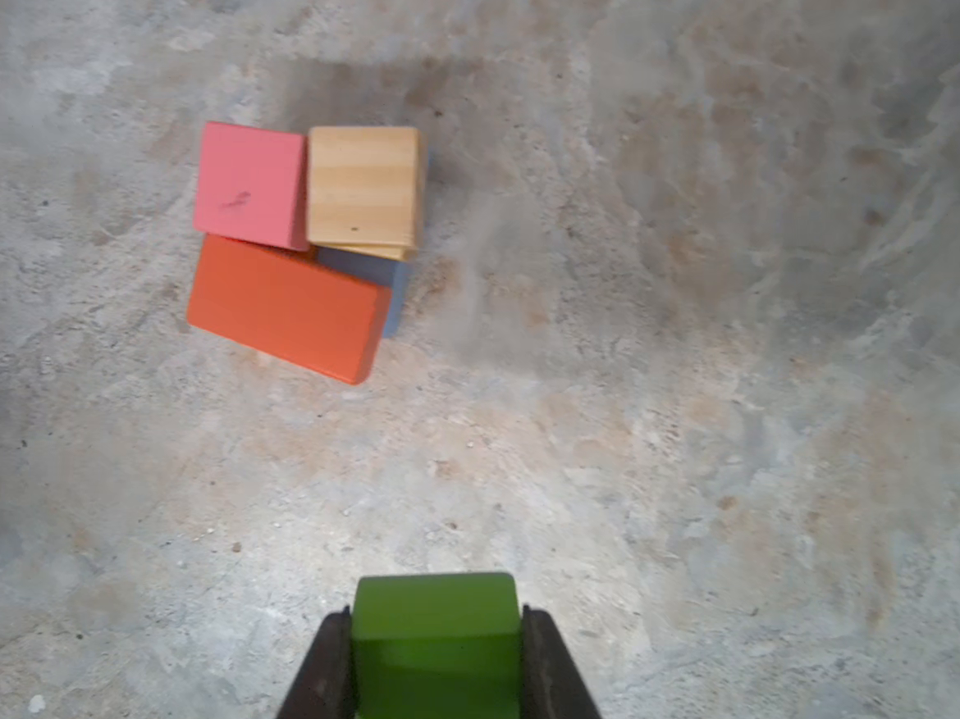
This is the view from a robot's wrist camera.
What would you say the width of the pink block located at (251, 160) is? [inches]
1.3 inches
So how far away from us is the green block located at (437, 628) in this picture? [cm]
9.1 centimeters
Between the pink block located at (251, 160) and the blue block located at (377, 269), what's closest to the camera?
the pink block
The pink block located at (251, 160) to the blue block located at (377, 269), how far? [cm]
4.9 centimeters
